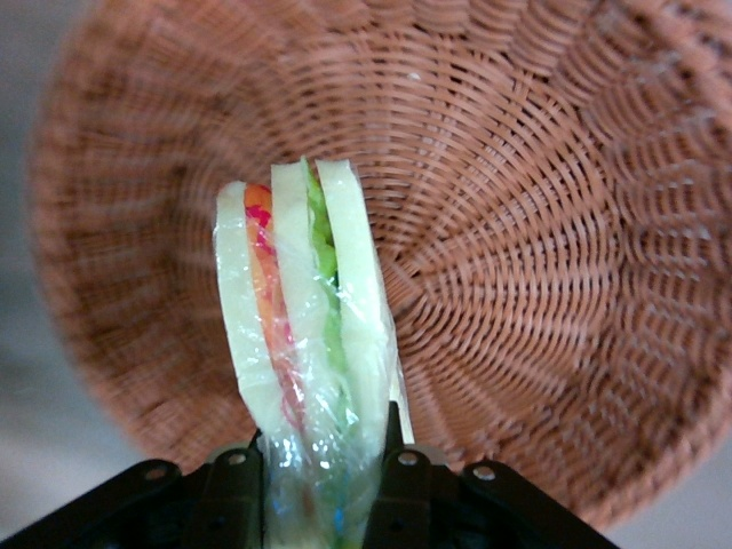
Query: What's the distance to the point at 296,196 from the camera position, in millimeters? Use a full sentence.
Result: The depth of the point at 296,196 is 123mm.
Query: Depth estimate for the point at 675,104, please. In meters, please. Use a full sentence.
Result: The point at 675,104 lies at roughly 0.141m from the camera.
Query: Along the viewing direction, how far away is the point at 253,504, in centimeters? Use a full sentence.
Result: The z-distance from the camera to the point at 253,504 is 9.3cm.
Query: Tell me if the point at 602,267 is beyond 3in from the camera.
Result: yep
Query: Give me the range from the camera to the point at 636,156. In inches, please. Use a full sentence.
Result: The depth of the point at 636,156 is 6.6in.
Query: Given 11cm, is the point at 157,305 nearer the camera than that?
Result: nope
